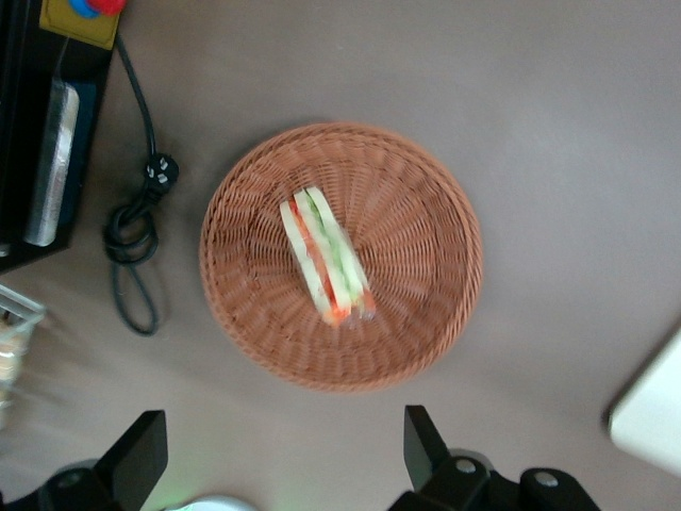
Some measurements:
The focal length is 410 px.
What's the depth of pixel (189, 168) in this frame (cm)?

around 45.9 centimeters

Report the depth value at the basket near (427, 213). (in cm)
Don't guess: give "missing" if it isn't shown.

around 44.3 centimeters

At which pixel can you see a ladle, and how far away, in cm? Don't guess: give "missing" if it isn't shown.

missing

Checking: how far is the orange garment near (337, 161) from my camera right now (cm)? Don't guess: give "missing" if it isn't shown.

missing

Any idea how far pixel (565, 147) is from pixel (615, 285) (cm)?

around 17.1 centimeters

